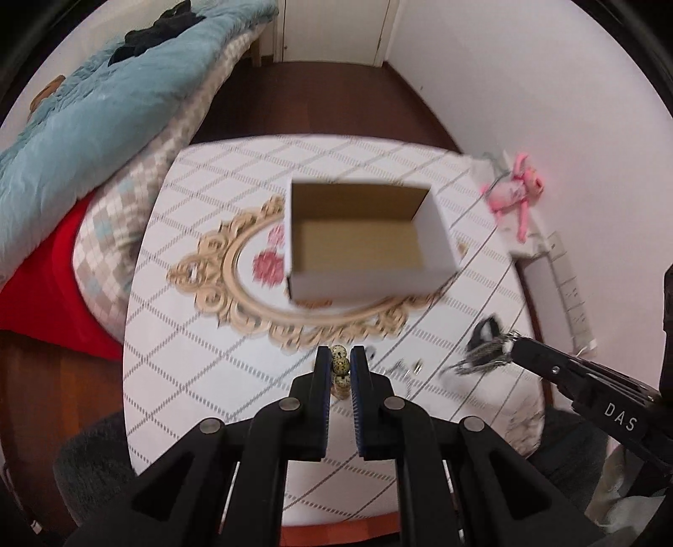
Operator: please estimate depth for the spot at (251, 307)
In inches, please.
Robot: 11.0
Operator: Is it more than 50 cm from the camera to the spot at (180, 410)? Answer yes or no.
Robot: No
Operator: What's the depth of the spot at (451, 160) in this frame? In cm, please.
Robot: 44.3
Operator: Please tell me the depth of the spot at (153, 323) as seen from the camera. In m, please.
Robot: 0.251
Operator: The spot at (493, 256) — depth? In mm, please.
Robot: 357
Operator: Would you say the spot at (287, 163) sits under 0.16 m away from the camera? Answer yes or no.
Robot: No
